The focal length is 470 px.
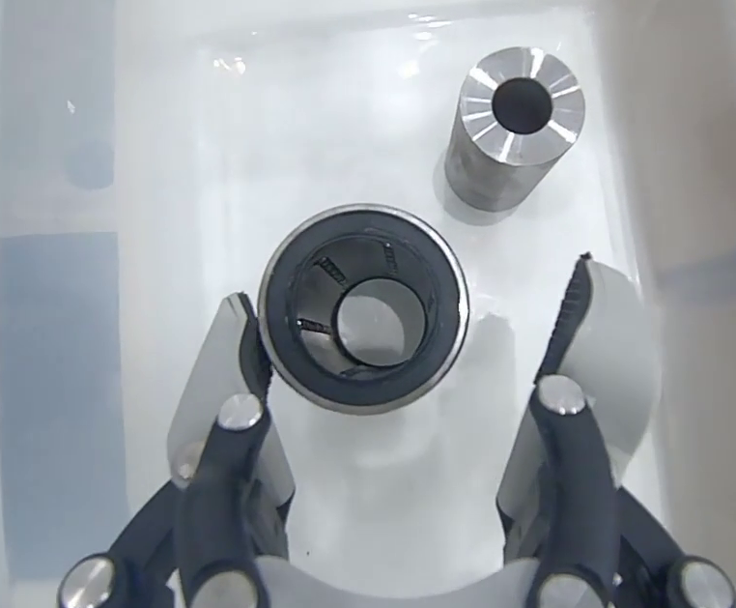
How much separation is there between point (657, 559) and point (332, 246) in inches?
3.72

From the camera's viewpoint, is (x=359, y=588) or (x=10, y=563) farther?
(x=359, y=588)

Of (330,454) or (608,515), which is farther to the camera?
(330,454)

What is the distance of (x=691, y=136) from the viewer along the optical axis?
0.135 m

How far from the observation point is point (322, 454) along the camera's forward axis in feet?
0.594

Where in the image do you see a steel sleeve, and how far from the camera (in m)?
(514, 133), 0.131 m

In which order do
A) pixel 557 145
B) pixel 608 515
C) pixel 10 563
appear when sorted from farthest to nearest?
pixel 557 145 → pixel 10 563 → pixel 608 515

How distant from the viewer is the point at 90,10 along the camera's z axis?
13.7 cm

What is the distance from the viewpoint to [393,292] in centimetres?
18.0

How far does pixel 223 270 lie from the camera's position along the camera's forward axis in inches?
7.43

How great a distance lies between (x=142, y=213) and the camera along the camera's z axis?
19.2 centimetres

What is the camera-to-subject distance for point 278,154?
0.624ft

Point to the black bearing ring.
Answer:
[361, 306]

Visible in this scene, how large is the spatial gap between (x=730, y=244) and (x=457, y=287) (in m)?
0.089

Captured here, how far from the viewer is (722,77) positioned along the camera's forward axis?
116mm

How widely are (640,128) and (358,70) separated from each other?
0.116 meters

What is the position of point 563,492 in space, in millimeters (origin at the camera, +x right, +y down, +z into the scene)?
(30, 29, 69)

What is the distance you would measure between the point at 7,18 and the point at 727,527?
0.241m

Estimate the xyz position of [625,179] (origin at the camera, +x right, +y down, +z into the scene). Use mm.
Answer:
(103, -51, 174)
